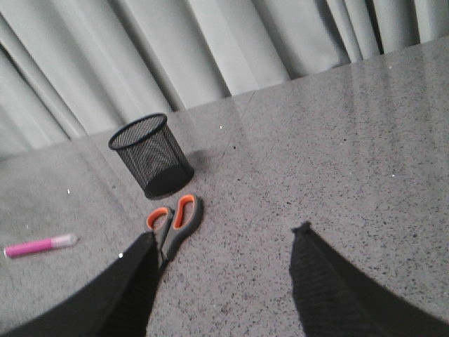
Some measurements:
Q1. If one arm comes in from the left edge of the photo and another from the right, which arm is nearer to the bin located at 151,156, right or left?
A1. left

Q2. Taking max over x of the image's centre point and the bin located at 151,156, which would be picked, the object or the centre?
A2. the centre

